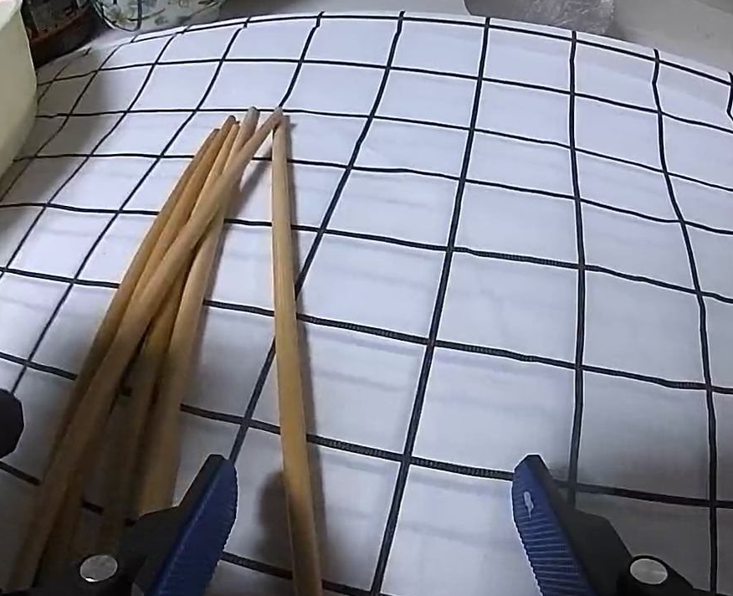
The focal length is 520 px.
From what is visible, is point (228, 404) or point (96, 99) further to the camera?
point (96, 99)

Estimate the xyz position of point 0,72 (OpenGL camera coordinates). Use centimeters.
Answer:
(-19.0, 12.3, -20.0)

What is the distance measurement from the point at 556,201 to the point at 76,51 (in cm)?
39.8

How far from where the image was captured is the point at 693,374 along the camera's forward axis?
143 millimetres

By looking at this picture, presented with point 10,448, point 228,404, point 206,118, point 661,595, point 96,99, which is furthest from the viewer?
point 96,99

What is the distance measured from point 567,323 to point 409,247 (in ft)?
0.201

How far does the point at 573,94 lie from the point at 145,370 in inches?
9.08

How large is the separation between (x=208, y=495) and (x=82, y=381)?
0.280 ft

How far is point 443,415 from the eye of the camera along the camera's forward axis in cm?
14.4

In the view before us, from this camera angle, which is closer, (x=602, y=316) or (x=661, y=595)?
(x=661, y=595)

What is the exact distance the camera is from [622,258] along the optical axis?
0.174 m

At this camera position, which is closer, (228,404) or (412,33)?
(228,404)

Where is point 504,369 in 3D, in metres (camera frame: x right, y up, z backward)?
(0.042, -0.021, -0.151)

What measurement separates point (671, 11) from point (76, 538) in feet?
1.585

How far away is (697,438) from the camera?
131mm

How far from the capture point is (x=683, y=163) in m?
0.211

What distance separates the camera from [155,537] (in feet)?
0.262

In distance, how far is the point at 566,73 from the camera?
0.238 metres

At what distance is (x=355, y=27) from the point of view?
26.2 cm

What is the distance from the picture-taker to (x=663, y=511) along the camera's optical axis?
11.9 cm

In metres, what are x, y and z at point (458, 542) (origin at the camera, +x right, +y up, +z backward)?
(0.024, -0.063, -0.121)

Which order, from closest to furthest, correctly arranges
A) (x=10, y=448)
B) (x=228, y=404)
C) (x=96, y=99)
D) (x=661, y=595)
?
(x=661, y=595), (x=10, y=448), (x=228, y=404), (x=96, y=99)

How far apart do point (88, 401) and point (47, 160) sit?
0.565ft
